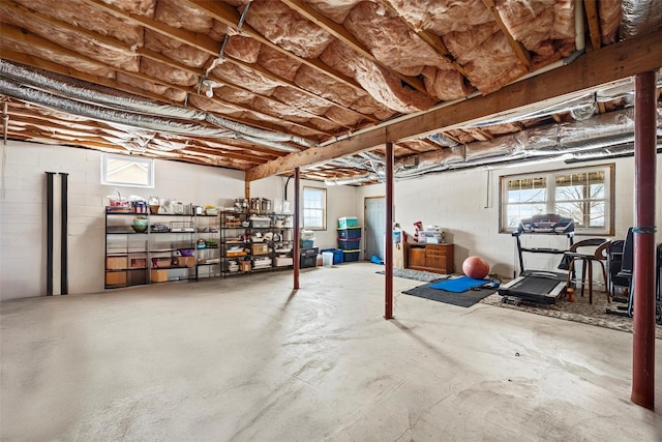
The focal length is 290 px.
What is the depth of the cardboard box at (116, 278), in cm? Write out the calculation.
Endpoints: (105, 278), (126, 278)
Real size ≈ 38.0 cm
Apparent size = 126 - 105 = 21 px
Distance from the camera = focal length * real size / apparent size = 290 * 38.0 / 21 = 524.8 cm
